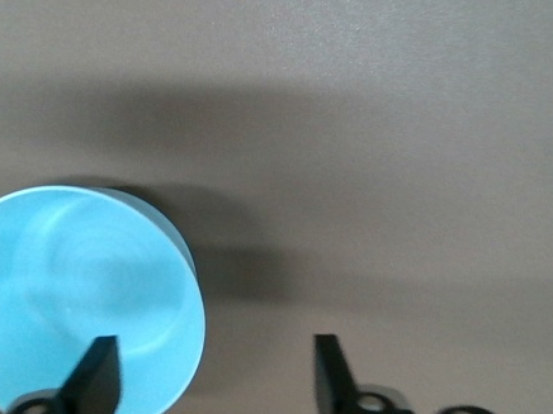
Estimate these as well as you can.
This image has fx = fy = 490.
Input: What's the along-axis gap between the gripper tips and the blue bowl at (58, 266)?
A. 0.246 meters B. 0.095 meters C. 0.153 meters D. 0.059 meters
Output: B
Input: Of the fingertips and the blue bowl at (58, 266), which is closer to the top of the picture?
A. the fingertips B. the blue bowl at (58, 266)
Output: B
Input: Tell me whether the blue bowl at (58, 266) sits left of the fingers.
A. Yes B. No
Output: A
